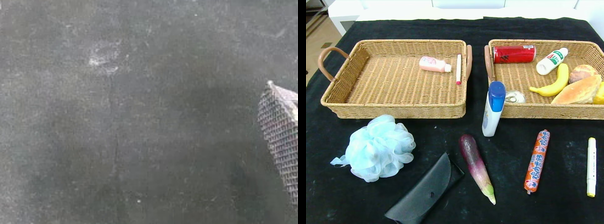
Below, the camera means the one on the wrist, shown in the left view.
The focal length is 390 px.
1. For this image, determine the depth of the surface at [27, 40].
(a) 224 millimetres (b) 139 millimetres
a
2. Does the camera see the surface at [195, 32] from a shorter distance than the surface at [149, 159]?
(a) Yes (b) No
b
3. What's the length of the vector from the surface at [135, 65] to the surface at [195, 32]?
(a) 30 millimetres (b) 62 millimetres (c) 43 millimetres (d) 89 millimetres
c
4. What's the distance from my viewpoint to the surface at [176, 22]?
(a) 134 millimetres (b) 243 millimetres
b
5. Estimate depth: the surface at [135, 65].
(a) 227 millimetres (b) 148 millimetres
a
6. Give me the depth of the surface at [192, 24].
(a) 56 millimetres (b) 244 millimetres (c) 117 millimetres
b
7. What's the distance from my viewpoint to the surface at [154, 8]?
(a) 439 millimetres (b) 246 millimetres
b
